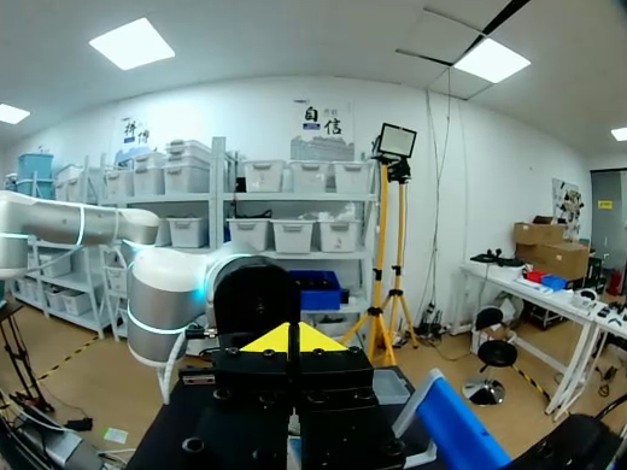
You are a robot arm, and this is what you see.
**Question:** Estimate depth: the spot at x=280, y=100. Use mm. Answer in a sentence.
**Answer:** The camera is separated from the spot at x=280, y=100 by 2209 mm.

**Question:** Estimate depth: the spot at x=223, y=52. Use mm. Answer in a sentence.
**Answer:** The camera is separated from the spot at x=223, y=52 by 1673 mm.

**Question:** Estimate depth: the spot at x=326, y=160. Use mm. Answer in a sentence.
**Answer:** The camera is separated from the spot at x=326, y=160 by 2275 mm.

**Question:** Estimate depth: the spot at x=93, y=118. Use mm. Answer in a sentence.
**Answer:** The camera is separated from the spot at x=93, y=118 by 2017 mm.

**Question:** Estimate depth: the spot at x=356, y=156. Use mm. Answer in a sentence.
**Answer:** The camera is separated from the spot at x=356, y=156 by 2300 mm.

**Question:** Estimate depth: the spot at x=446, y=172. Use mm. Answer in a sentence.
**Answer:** The camera is separated from the spot at x=446, y=172 by 2397 mm.

